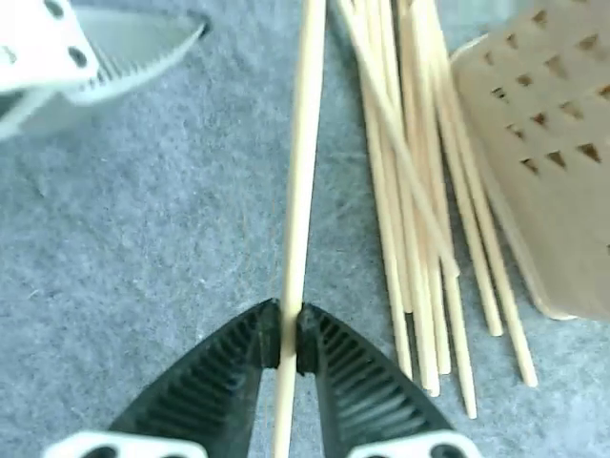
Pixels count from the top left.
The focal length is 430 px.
pixel x=68, y=62 or pixel x=541, y=322 nearer to camera
Answer in a sentence. Answer: Between pixel x=68, y=62 and pixel x=541, y=322, the lens is nearest to pixel x=68, y=62.
what is distance between pixel x=432, y=263 and pixel x=6, y=36
Answer in a sentence. Answer: A string stretched from pixel x=432, y=263 to pixel x=6, y=36 would measure 6.9 inches.
Has pixel x=432, y=263 got more than 10 inches of space between it and the camera? Return a boolean. Answer: False
Out of pixel x=432, y=61 and pixel x=6, y=36, which is closer in? Answer in a sentence. Answer: Measured from the camera, the closer of pixel x=432, y=61 and pixel x=6, y=36 is pixel x=6, y=36.
How far apart are pixel x=372, y=258 and pixel x=432, y=61 in real space, point to point? Tell me briefly. Answer: Between pixel x=372, y=258 and pixel x=432, y=61, the distance is 3.7 inches.
Where along the depth axis is pixel x=364, y=29, counting from the camera? Tell me briefly. Answer: Along the camera's viewing axis, pixel x=364, y=29 is 7.6 inches out.
